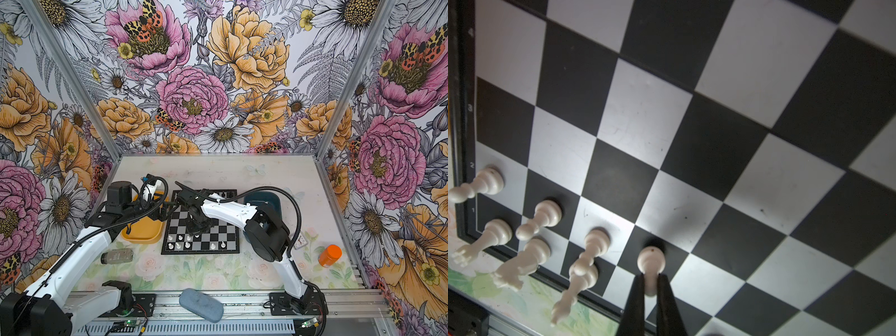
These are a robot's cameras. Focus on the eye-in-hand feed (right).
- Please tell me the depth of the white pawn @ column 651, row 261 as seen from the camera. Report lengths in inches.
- The white pawn @ column 651, row 261 is at a depth of 4.1 inches.
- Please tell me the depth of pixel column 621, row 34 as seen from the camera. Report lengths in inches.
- Pixel column 621, row 34 is at a depth of 3.1 inches.
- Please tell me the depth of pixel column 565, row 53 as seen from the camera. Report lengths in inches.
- Pixel column 565, row 53 is at a depth of 3.3 inches.
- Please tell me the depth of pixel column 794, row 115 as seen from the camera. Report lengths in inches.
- Pixel column 794, row 115 is at a depth of 3.3 inches.
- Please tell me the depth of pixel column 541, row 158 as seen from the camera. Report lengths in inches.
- Pixel column 541, row 158 is at a depth of 4.0 inches.
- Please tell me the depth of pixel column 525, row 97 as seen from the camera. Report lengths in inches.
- Pixel column 525, row 97 is at a depth of 3.6 inches.
